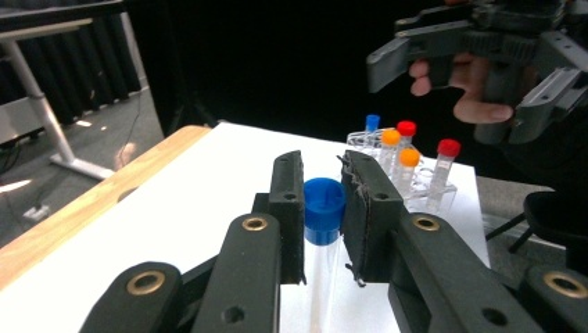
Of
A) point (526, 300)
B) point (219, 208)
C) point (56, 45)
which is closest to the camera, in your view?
point (526, 300)

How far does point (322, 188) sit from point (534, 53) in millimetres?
191

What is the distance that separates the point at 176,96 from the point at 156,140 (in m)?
0.512

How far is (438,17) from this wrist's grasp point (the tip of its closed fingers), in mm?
198

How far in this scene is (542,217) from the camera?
37.0cm

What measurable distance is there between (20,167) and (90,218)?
1.687m

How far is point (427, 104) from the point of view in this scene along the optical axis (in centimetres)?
108.2

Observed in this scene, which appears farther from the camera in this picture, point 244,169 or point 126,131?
point 126,131

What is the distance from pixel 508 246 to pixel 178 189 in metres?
1.309

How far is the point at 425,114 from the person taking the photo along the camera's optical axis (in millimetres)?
1107

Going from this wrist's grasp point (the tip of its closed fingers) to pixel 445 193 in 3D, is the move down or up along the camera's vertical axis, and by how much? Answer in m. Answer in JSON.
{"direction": "down", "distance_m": 0.028}

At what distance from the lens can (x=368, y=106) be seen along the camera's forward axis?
1.169m

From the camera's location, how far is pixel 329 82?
1.176m

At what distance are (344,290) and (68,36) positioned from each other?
2.386 m

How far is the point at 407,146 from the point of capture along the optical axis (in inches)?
15.05

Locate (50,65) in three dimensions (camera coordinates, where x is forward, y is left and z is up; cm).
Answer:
(187.3, 152.7, 63.5)

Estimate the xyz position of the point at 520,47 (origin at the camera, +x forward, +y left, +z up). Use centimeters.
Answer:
(19.2, -14.6, 7.7)

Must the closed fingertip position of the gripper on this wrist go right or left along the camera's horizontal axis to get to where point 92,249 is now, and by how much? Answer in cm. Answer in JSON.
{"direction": "left", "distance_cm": 26.3}

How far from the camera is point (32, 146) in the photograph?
1.818 meters

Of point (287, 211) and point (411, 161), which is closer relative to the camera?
point (287, 211)

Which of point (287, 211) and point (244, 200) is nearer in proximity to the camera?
point (287, 211)

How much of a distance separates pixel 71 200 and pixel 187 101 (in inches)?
28.22

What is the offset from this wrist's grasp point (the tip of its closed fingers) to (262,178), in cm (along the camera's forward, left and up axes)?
(38.1, 6.1, -1.1)

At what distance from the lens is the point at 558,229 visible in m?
0.348

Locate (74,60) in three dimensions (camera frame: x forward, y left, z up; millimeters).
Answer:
(1964, 1446, 703)

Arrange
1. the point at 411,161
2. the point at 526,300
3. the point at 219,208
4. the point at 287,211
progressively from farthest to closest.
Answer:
the point at 219,208
the point at 411,161
the point at 287,211
the point at 526,300

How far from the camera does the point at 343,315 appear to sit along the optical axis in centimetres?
30.2
